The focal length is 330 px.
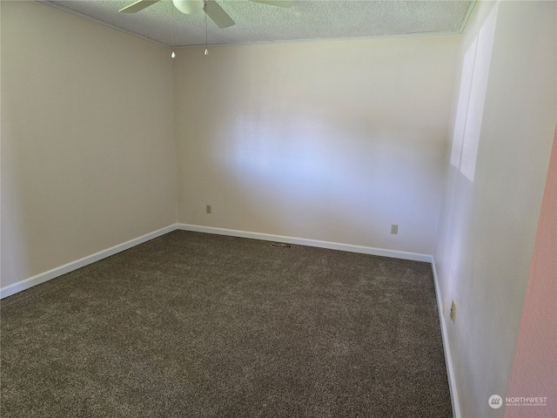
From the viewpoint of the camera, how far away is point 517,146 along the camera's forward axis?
1108mm

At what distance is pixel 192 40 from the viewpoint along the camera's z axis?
3.88 meters

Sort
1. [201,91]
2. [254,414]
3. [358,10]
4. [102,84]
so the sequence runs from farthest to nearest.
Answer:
[201,91] > [102,84] > [358,10] > [254,414]

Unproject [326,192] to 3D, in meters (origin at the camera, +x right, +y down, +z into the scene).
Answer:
(0.57, -0.19, 3.95)

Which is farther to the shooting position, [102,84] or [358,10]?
[102,84]

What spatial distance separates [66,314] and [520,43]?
3114mm

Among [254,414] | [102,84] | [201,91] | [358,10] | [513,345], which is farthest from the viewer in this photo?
[201,91]

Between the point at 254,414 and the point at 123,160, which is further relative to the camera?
the point at 123,160

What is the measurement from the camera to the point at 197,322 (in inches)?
96.0

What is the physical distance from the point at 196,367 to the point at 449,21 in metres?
3.40

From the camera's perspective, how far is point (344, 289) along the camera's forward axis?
2.98 meters

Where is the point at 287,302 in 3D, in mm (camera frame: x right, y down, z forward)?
(75, 772, 2744)

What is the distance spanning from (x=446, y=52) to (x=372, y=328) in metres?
2.72

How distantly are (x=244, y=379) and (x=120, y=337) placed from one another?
0.95 m

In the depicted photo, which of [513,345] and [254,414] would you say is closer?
[513,345]

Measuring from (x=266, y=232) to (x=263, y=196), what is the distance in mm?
472

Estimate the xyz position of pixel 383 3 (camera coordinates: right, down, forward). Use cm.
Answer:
(81, -158, 256)

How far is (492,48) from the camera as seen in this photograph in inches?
66.1

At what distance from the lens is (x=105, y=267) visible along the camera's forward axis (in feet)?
11.0

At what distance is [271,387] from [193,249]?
238cm

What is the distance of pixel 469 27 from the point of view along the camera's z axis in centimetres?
268

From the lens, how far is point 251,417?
1.64 meters

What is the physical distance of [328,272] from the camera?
11.0 feet
